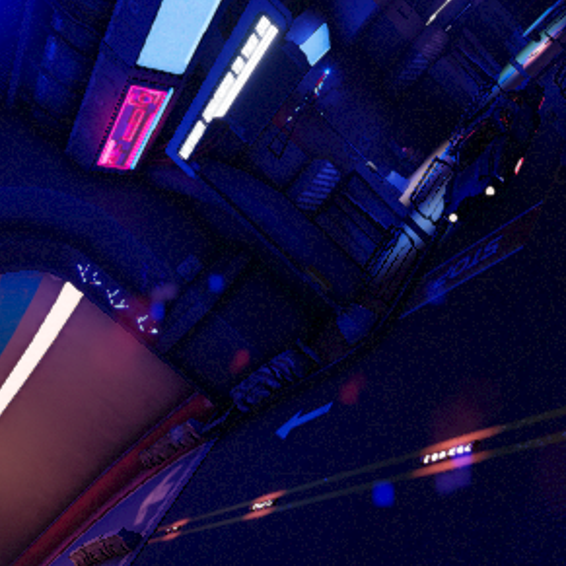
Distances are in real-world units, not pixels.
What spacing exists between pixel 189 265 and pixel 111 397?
11954mm

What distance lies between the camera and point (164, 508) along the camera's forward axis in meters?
21.8

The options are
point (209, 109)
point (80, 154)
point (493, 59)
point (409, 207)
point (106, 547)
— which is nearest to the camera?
point (209, 109)

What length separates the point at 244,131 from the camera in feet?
49.9

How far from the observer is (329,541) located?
407 inches

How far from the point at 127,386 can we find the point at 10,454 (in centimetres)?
1150

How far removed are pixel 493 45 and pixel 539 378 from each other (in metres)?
28.8

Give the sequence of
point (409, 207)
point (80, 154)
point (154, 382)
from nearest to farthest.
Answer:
point (80, 154), point (409, 207), point (154, 382)

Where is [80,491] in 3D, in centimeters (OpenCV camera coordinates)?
(-1197, 1242, 3544)

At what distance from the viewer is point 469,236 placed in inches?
676

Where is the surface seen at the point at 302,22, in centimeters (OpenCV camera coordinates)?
(91, -1168, 3077)

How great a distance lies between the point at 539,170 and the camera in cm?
1662

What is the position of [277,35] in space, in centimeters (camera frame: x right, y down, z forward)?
(-11, -482, 1338)

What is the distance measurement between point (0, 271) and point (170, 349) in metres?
6.85

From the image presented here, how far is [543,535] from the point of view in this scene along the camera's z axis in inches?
260

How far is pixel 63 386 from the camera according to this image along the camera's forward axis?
104 ft

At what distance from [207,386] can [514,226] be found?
48.3 ft

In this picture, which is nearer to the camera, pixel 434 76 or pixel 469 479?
pixel 469 479

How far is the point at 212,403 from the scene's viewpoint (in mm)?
25785

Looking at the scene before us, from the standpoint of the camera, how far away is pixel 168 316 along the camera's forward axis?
23.3 meters

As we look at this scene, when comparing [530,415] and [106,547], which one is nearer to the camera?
[530,415]

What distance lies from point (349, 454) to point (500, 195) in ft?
29.9

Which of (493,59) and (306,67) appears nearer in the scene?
(306,67)
